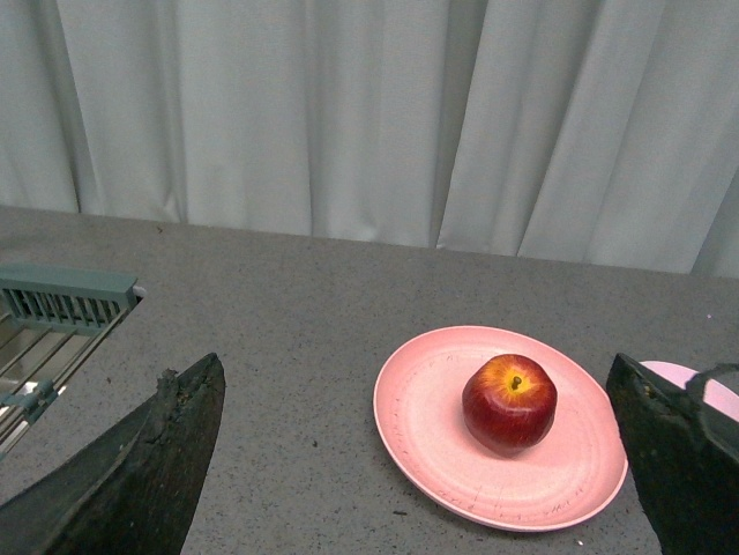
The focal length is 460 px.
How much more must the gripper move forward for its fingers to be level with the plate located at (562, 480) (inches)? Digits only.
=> 7.0
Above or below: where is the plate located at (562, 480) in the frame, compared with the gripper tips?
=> below
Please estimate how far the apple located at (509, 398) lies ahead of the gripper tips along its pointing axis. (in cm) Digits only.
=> 20.2
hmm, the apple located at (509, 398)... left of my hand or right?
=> right
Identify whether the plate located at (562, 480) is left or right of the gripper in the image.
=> right
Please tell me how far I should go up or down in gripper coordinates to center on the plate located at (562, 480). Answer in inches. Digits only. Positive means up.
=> -10.8
